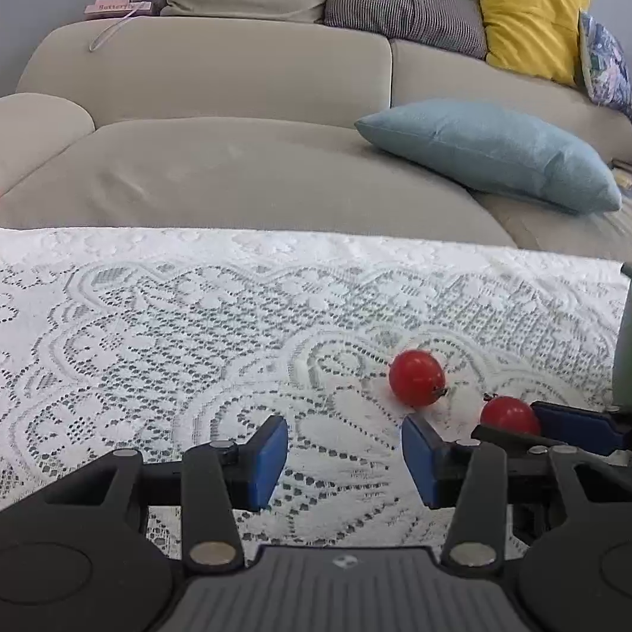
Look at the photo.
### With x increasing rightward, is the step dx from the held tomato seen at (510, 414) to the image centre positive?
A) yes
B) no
B

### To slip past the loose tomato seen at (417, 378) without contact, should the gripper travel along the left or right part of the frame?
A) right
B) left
B

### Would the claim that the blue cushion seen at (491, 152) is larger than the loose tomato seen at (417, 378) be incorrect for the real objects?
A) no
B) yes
A

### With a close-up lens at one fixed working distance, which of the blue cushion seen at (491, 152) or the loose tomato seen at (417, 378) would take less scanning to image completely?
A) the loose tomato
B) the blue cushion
A

